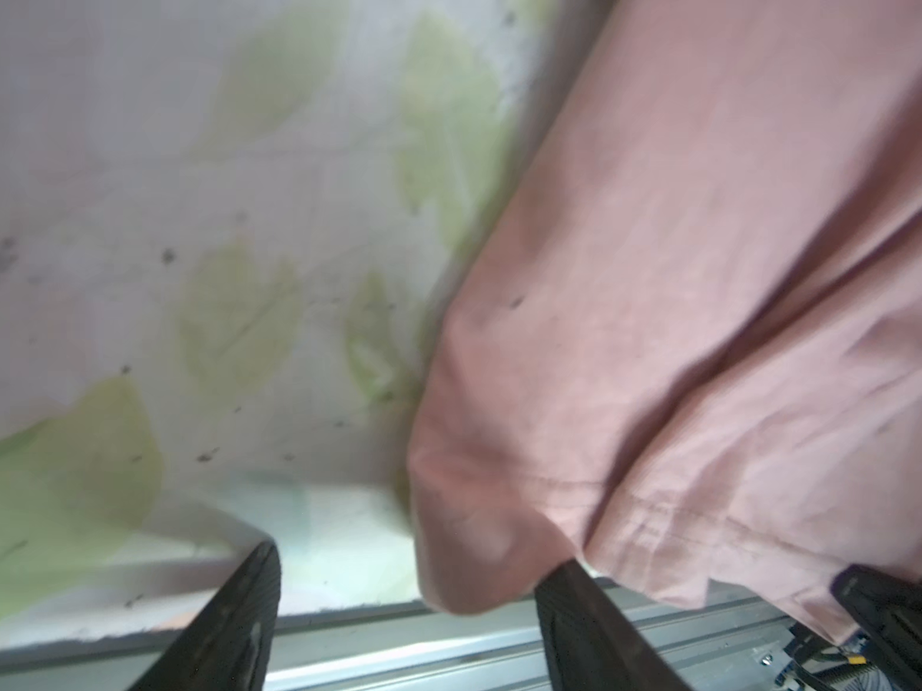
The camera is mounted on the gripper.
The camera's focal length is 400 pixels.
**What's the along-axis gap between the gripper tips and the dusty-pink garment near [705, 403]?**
0.020 m

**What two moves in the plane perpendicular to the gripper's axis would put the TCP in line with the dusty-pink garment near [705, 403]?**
Right by 0.075 m; up by 0.030 m

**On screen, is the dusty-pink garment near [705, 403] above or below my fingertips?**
Above

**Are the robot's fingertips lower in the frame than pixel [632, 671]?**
No

